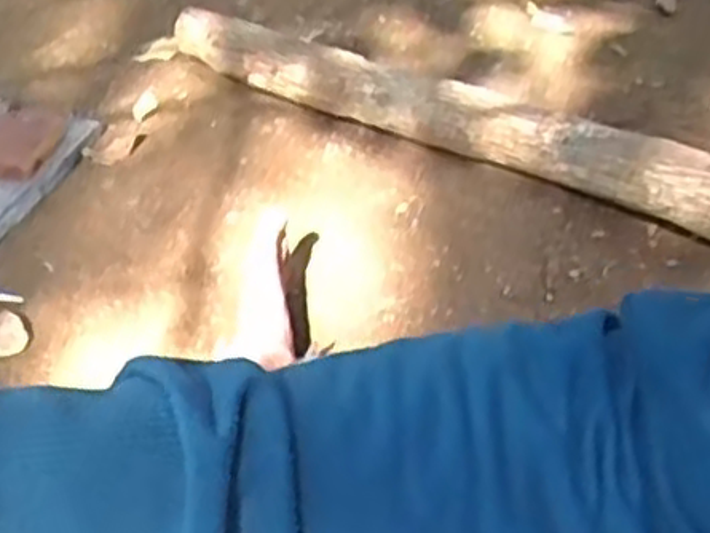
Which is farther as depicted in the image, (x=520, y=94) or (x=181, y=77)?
(x=181, y=77)

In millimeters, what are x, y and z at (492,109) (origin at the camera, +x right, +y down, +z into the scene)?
(167, -191, 1208)

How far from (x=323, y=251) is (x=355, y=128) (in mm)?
230

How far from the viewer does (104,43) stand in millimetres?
1650

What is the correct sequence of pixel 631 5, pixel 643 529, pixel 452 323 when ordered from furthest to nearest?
pixel 631 5
pixel 452 323
pixel 643 529

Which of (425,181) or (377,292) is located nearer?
(377,292)

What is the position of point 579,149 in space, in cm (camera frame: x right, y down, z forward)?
(25.4, -13.3, 112.3)

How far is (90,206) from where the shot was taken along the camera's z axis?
130.4 cm

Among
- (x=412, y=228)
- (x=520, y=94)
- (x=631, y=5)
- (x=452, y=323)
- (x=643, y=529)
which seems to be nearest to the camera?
(x=643, y=529)

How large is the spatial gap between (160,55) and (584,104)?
2.166ft

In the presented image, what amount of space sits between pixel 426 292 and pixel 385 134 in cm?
29.8

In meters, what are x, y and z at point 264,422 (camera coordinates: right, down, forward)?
(-0.027, 0.045, 0.295)

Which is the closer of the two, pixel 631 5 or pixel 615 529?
pixel 615 529

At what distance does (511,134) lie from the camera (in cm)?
117.4

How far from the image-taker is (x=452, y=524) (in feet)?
1.065

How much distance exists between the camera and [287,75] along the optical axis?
4.481 feet

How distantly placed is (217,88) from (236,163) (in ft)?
0.481

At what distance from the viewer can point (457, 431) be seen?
319 mm

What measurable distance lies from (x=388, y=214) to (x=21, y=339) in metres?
0.451

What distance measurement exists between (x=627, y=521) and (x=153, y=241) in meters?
0.989

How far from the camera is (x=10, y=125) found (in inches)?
56.66

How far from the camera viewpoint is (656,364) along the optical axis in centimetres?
32.9

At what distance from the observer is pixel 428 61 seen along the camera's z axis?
1470 mm
